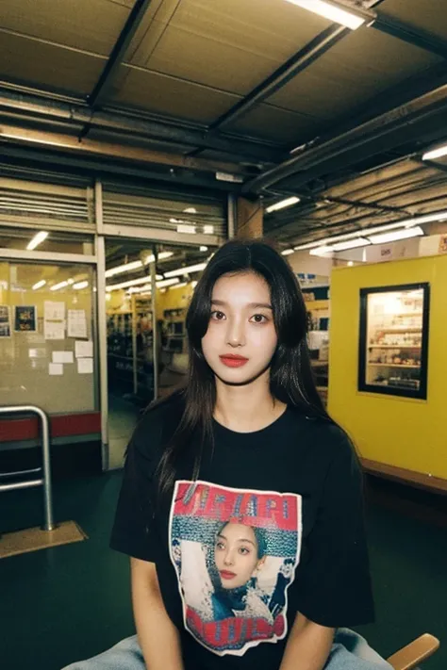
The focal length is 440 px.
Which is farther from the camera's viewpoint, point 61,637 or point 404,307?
point 404,307

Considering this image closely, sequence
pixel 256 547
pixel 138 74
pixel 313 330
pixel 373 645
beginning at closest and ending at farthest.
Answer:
1. pixel 256 547
2. pixel 373 645
3. pixel 138 74
4. pixel 313 330

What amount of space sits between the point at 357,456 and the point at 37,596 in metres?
2.39

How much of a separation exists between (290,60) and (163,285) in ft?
22.9

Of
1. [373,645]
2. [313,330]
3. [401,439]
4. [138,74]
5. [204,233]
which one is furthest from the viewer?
[313,330]

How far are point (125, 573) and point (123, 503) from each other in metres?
2.11

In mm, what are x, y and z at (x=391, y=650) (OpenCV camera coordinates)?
(812, 1524, 2135)

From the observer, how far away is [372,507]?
3979 millimetres

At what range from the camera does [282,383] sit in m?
1.20

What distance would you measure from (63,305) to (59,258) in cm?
49

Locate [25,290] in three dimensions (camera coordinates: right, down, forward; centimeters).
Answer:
(-201, -45, 450)

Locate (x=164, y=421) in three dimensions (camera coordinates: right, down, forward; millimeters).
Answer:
(-158, 232, 1183)

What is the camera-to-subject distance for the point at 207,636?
1.04 m

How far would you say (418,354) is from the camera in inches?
174

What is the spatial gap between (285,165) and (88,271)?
7.68 feet

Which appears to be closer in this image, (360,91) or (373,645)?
(373,645)

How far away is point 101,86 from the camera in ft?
11.3

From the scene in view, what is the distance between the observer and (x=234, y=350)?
1.06m

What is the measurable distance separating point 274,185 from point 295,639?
4.72 m

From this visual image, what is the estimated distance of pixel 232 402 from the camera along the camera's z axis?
3.67 feet

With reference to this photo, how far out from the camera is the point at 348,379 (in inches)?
191

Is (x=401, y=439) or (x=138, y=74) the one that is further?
(x=401, y=439)

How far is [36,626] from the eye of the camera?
232 centimetres
